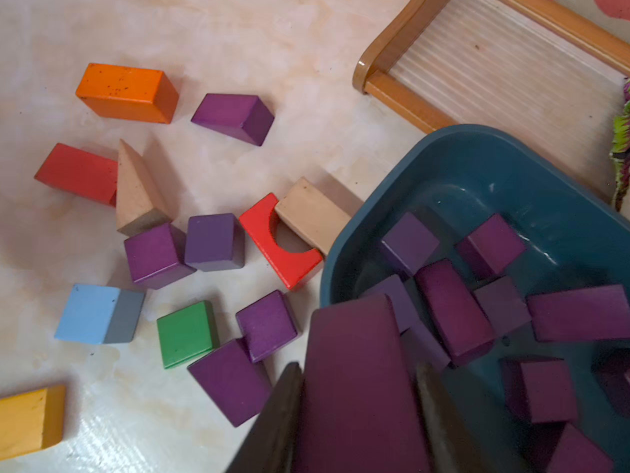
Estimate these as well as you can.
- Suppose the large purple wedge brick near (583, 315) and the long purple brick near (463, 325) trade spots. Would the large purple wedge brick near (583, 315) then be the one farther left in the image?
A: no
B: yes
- B
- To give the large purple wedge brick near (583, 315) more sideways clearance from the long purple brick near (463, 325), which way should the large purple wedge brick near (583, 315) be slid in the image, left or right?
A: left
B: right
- B
